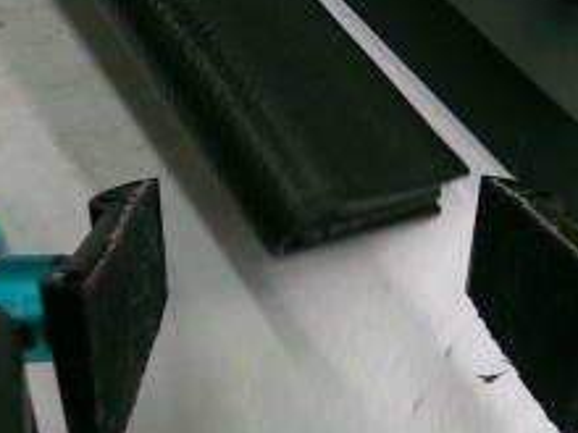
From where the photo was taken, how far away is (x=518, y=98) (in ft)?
0.62

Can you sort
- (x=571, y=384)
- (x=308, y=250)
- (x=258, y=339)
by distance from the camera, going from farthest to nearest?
1. (x=308, y=250)
2. (x=258, y=339)
3. (x=571, y=384)

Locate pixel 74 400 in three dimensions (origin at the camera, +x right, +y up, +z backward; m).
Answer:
(-0.028, -0.024, -0.073)

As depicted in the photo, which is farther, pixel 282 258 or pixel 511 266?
pixel 282 258

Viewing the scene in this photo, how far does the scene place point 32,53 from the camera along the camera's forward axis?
172 mm

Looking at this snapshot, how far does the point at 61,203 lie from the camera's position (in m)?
0.14

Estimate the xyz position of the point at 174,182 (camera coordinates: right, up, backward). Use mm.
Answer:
(-32, 9, -158)

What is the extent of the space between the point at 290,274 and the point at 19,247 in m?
0.07

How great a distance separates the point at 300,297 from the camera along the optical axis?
14.7cm

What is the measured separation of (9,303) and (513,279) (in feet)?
0.26

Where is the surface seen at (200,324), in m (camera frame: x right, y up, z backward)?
(-0.021, -0.026, -0.134)

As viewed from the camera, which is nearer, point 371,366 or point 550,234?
point 550,234

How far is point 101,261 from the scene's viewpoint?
7.6cm

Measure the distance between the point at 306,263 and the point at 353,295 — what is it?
1.5 cm

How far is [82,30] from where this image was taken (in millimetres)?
184

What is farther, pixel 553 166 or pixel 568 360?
pixel 553 166

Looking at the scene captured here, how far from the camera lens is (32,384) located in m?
0.10

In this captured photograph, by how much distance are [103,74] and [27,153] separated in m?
0.04

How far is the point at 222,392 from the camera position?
12.6cm

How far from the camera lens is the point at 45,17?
0.599 feet

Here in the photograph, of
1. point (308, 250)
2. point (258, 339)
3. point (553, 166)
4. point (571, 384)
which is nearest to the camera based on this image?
point (571, 384)

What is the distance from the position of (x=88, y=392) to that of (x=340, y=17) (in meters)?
0.19

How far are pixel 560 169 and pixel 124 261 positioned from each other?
15.5 cm
